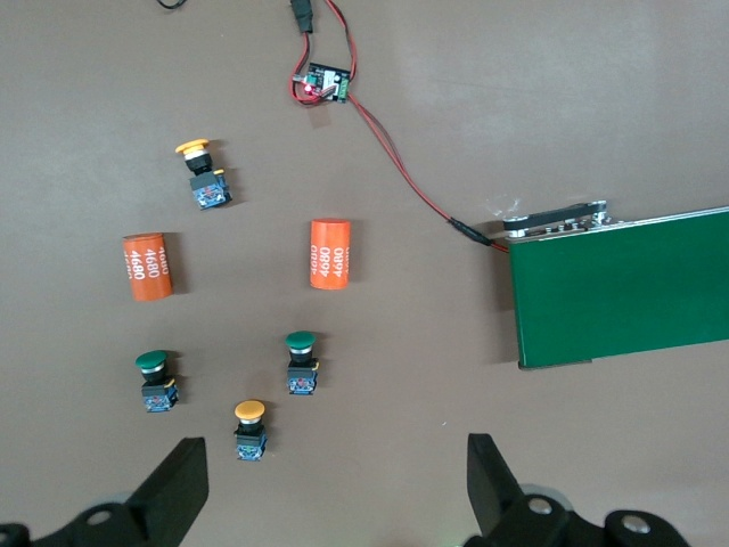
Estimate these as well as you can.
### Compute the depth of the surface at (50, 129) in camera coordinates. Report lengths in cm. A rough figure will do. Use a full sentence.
The surface at (50, 129) has a depth from the camera of 54 cm.

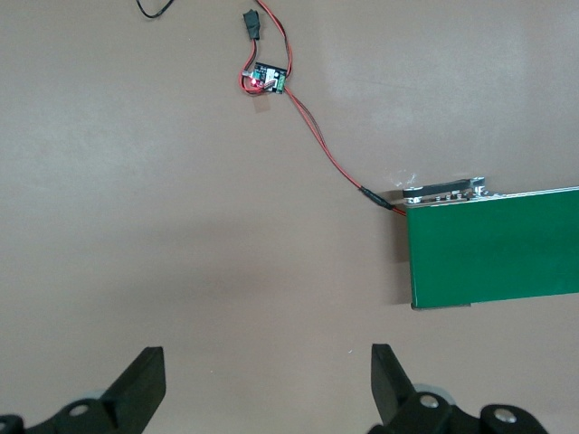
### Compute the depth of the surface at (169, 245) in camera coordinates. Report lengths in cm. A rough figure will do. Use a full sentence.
The surface at (169, 245) has a depth from the camera of 59 cm.

